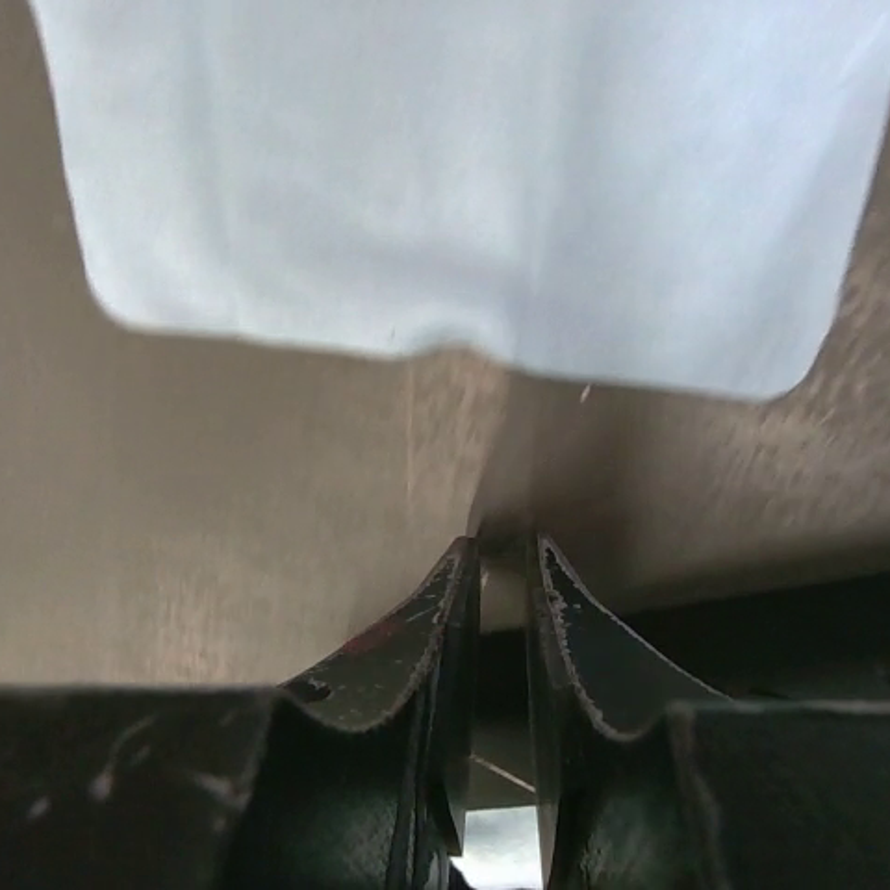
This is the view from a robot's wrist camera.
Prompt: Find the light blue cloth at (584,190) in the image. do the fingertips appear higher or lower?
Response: lower

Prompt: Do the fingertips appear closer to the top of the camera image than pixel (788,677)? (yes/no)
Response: yes

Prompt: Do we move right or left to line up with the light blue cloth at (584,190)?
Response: right

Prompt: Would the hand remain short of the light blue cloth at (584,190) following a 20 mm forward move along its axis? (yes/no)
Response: yes

